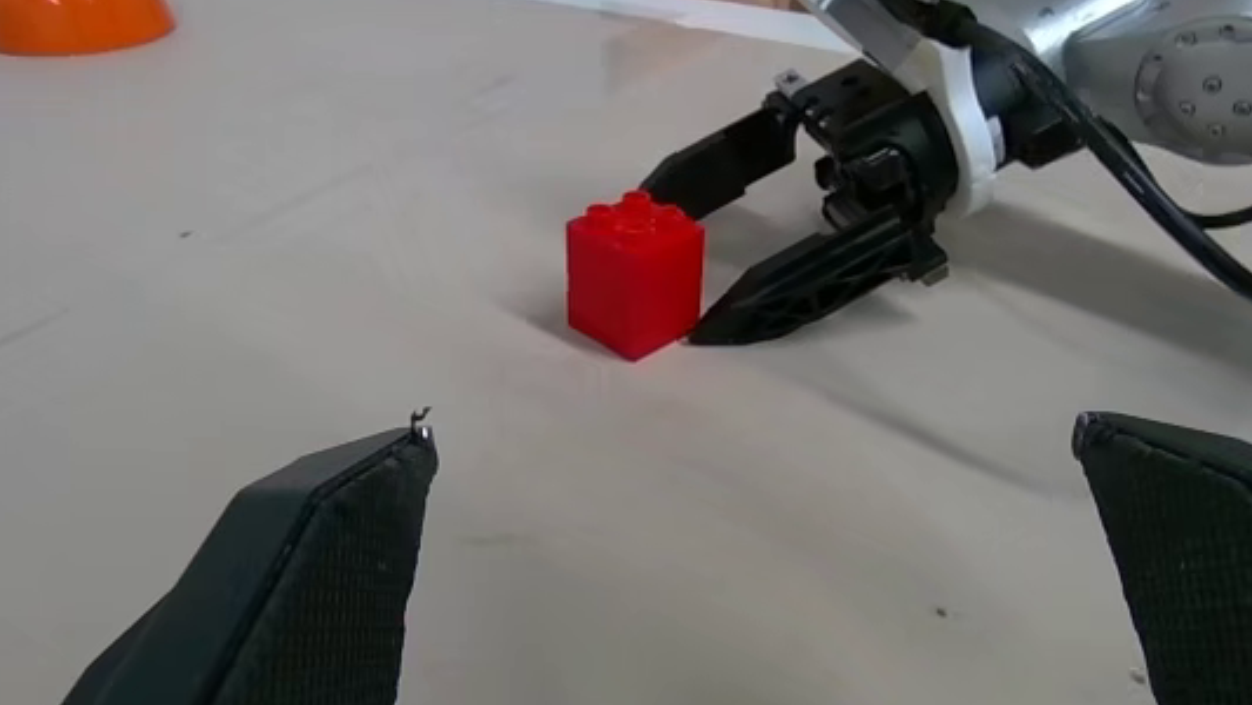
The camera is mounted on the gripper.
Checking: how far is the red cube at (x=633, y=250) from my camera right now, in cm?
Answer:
The red cube at (x=633, y=250) sits about 28 cm away.
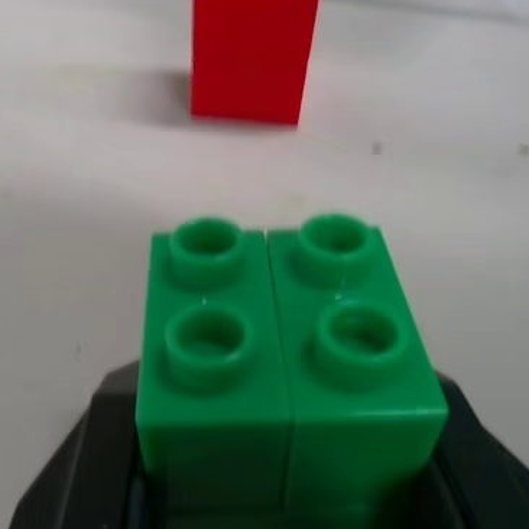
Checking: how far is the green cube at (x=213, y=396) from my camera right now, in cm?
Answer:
The green cube at (x=213, y=396) sits about 6 cm away.
